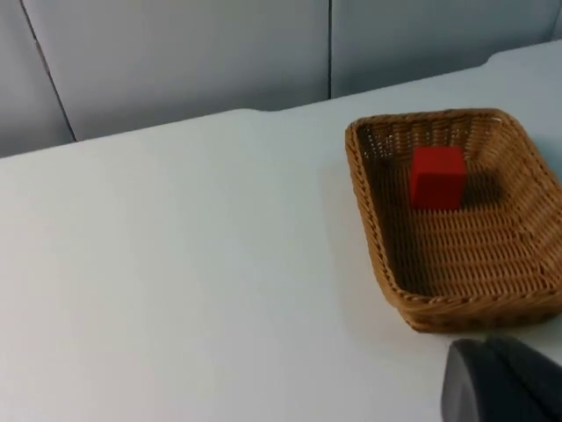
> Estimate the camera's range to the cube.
around 581mm
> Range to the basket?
around 518mm
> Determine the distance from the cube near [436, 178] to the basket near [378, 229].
around 110mm
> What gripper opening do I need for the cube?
around 58mm
